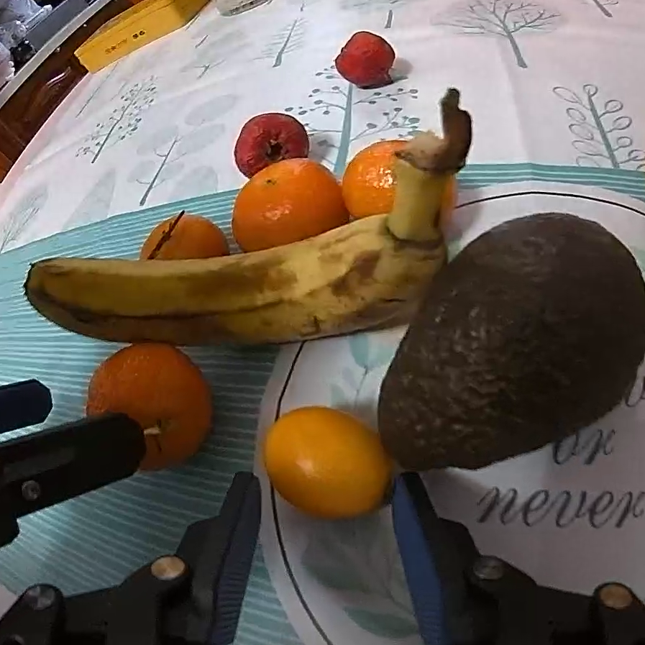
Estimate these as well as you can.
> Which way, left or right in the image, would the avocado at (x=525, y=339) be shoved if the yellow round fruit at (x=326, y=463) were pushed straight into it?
right
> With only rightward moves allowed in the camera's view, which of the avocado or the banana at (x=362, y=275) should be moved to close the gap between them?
the banana
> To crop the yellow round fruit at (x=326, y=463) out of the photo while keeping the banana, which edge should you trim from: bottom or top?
bottom
